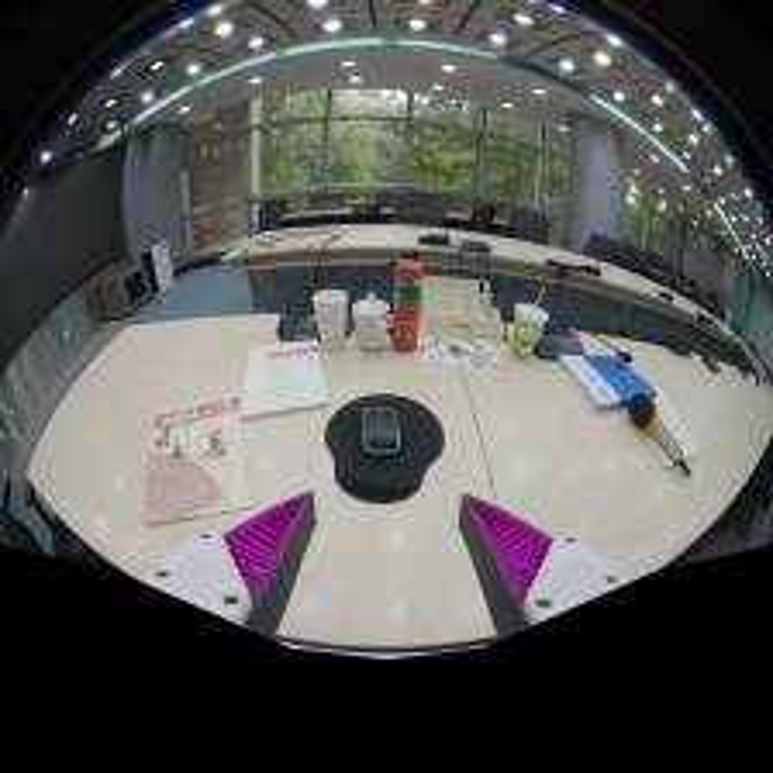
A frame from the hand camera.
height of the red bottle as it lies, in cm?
I'd say 22.2 cm.
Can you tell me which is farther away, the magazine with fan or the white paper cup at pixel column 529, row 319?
The white paper cup.
